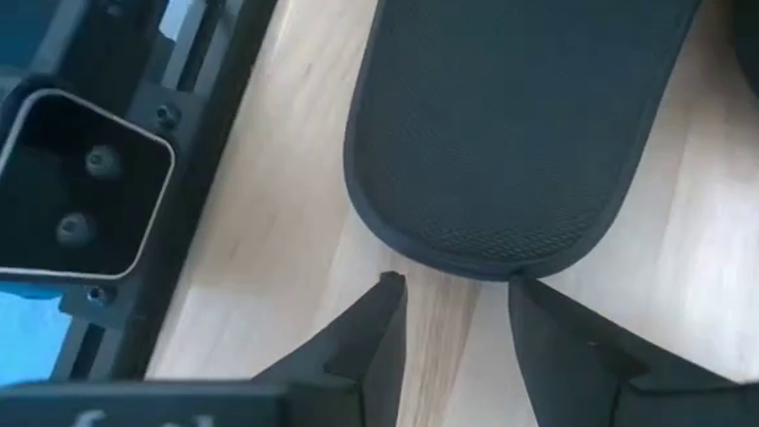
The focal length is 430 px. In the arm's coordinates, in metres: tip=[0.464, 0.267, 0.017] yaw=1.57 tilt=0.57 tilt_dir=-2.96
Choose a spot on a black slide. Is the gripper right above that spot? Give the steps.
Black slide: pixel (510, 125)
Spot straight below the gripper: (462, 307)
Offset right in the image ≈ 0.014 m
Offset up in the image ≈ 0.046 m
Image right, in the arm's axes = (cos(yaw), sin(yaw)) = (cos(1.57), sin(1.57)) = (0.001, 1.000)
Image up, in the arm's axes = (-sin(yaw), cos(yaw)) = (-1.000, 0.001)
Move = offset right · image right + offset up · image up = 0.014 · (0.001, 1.000) + 0.046 · (-1.000, 0.001) = (-0.046, 0.014) m
Target = tip + move = (0.464, 0.267) + (-0.046, 0.014) = (0.418, 0.281) m
Distance to move = √((-0.046)² + 0.014²) = 0.048 m
Lined up (within 0.02 m)? 0.048 ≥ 0.02, so no
